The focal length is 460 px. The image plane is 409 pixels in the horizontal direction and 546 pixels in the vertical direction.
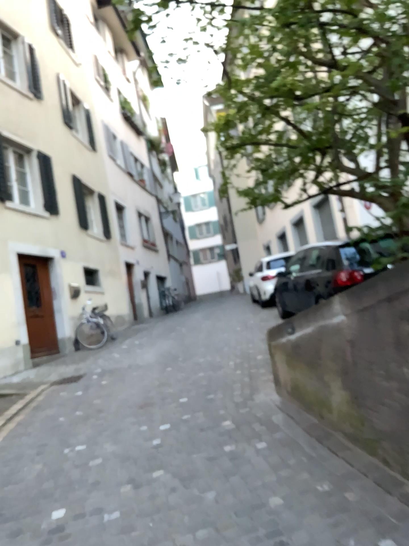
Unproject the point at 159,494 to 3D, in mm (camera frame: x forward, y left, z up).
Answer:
(2979, 282, -1468)

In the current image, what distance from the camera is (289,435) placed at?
3.50 meters

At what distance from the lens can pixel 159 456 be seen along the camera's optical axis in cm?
354

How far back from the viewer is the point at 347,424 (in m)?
3.17

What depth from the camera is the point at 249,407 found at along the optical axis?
4.20 metres

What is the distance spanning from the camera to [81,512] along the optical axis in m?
2.97

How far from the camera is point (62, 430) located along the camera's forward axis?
182 inches

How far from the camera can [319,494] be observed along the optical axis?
2.63m

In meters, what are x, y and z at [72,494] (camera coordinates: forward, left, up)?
(3.21, 0.91, -1.58)

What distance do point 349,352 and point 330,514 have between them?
103 cm

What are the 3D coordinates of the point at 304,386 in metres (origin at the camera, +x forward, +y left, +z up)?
(3.81, -0.84, -0.98)

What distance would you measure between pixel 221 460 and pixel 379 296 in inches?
62.7

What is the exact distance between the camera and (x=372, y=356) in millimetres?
2834

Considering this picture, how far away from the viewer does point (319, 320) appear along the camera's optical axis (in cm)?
347
